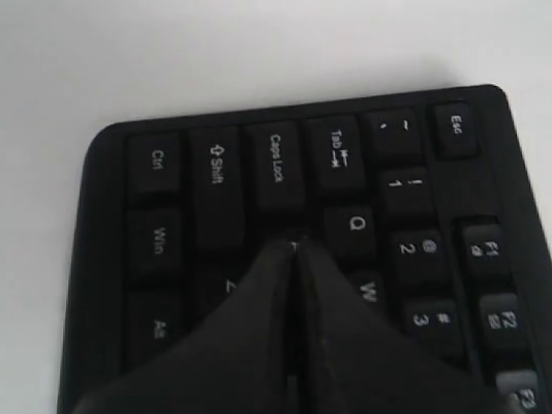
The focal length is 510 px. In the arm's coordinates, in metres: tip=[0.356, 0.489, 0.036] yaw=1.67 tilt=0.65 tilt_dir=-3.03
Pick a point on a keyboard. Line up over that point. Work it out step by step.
Keyboard: pixel (407, 182)
Where the gripper would land: (289, 304)
Offset right in the image ≈ 0.035 m
Offset up in the image ≈ 0.036 m
Image right, in the arm's axes = (cos(yaw), sin(yaw)) = (cos(1.67), sin(1.67)) = (-0.099, 0.995)
Image up, in the arm's axes = (-sin(yaw), cos(yaw)) = (-0.995, -0.099)
Move = offset right × image right + offset up × image up = 0.035 × (-0.099, 0.995) + 0.036 × (-0.995, -0.099) = (-0.039, 0.031) m
Target = tip + move = (0.356, 0.489) + (-0.039, 0.031) = (0.317, 0.520) m
Distance to move = √((-0.039)² + 0.031²) = 0.050 m
Already lined up (within 0.02 m)? 0.050 ≥ 0.02, so no
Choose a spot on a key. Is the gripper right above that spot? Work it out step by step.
Key: pixel (215, 146)
Where the gripper would land: (289, 304)
Offset right in the image ≈ -0.024 m
Offset up in the image ≈ 0.047 m
Image right, in the arm's axes = (cos(yaw), sin(yaw)) = (cos(1.67), sin(1.67)) = (-0.099, 0.995)
Image up, in the arm's axes = (-sin(yaw), cos(yaw)) = (-0.995, -0.099)
Move = offset right × image right + offset up × image up = -0.024 × (-0.099, 0.995) + 0.047 × (-0.995, -0.099) = (-0.044, -0.029) m
Target = tip + move = (0.356, 0.489) + (-0.044, -0.029) = (0.312, 0.460) m
Distance to move = √((-0.044)² + (-0.029)²) = 0.053 m
Lined up (within 0.02 m)? 0.053 ≥ 0.02, so no
